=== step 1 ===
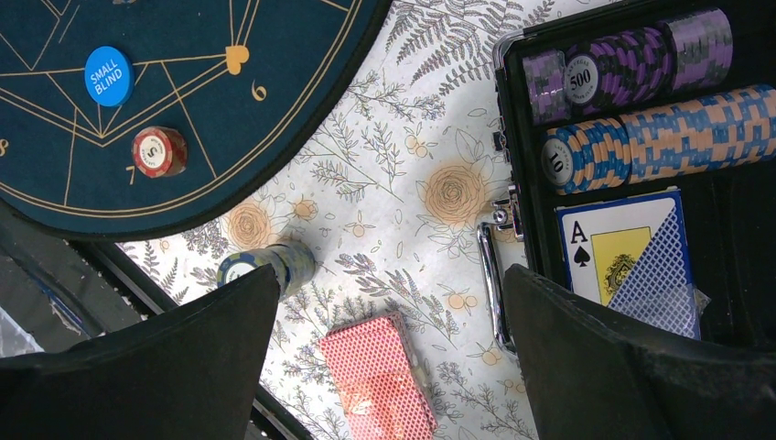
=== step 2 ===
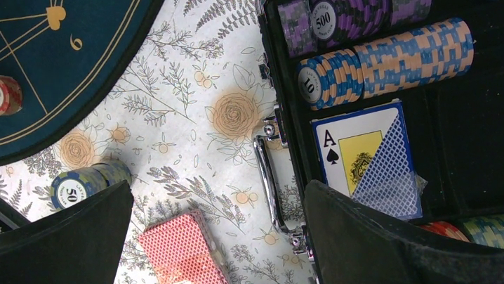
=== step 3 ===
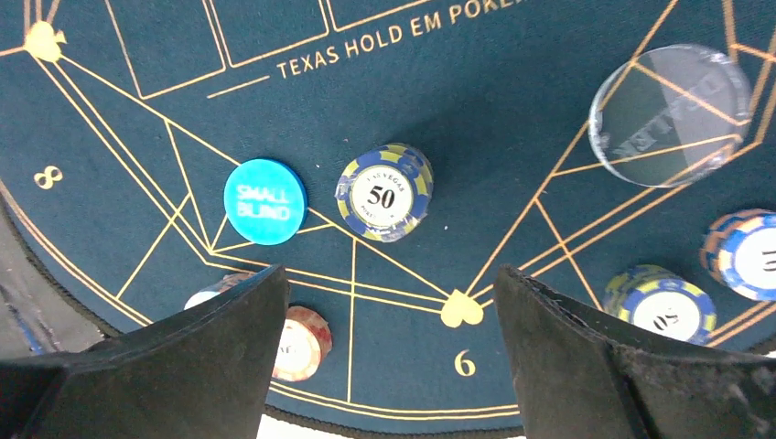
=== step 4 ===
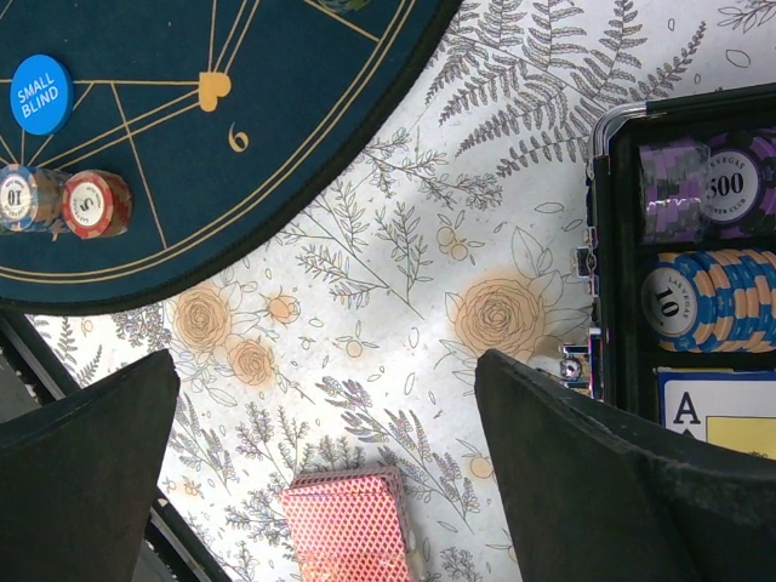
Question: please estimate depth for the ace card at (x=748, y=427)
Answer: 20.2 cm from the camera.

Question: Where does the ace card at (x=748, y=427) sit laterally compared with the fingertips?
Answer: Roughly 16.5 cm right for the ace card at (x=748, y=427).

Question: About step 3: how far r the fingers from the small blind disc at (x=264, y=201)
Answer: Looks like 10.9 cm.

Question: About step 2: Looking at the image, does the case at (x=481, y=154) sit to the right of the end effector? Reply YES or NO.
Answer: YES

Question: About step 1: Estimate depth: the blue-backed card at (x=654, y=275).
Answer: About 22.5 cm from the camera.

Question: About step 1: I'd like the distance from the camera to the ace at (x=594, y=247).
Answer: It's roughly 23.3 cm from the lens.

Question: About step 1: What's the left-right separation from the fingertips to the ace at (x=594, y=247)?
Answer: About 12.1 cm right, I think.

